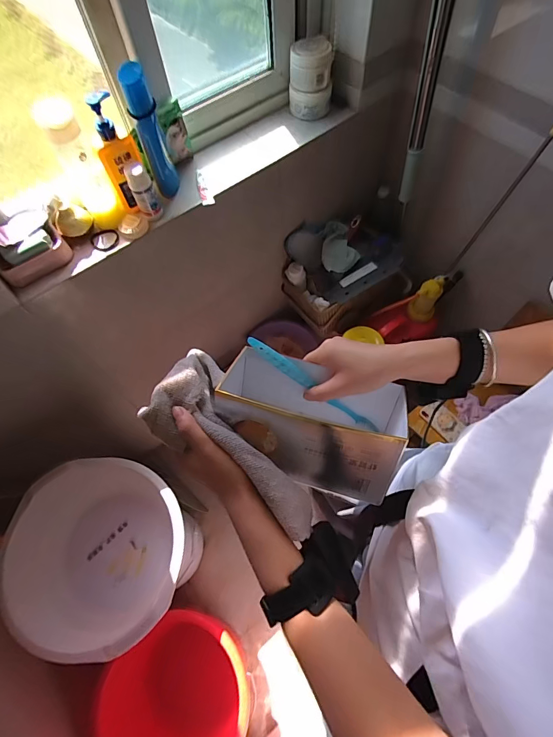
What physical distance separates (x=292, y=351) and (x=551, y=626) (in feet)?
3.77

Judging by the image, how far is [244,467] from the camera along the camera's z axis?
1.096 ft

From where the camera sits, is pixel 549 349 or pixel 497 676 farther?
pixel 549 349

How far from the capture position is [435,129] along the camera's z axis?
33.56 inches

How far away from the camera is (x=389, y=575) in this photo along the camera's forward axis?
0.39 m

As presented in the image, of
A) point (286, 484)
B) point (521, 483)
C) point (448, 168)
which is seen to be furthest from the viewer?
point (448, 168)

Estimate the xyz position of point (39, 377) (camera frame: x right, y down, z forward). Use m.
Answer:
(-0.610, 0.023, 0.961)

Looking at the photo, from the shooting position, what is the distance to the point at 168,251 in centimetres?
94.8

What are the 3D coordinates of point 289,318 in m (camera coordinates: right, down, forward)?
(0.041, -0.165, 1.233)

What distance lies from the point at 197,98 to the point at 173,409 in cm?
77.4

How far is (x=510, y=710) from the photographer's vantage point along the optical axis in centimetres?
18.4

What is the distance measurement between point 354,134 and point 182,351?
74.6 cm

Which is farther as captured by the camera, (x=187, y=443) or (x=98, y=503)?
(x=98, y=503)

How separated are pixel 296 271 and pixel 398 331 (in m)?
0.38

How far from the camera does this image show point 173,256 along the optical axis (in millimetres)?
961

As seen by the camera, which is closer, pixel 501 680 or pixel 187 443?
pixel 501 680

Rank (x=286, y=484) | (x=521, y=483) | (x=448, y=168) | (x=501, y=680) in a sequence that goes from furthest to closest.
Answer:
(x=448, y=168)
(x=286, y=484)
(x=521, y=483)
(x=501, y=680)

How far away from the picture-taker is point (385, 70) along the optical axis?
838 mm

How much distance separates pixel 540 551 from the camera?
0.23 metres

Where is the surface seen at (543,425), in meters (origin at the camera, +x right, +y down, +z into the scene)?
(0.175, 0.038, 0.245)

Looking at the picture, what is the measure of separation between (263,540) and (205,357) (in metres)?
0.20

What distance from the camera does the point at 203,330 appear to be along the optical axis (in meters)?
1.11

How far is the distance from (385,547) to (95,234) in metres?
0.74
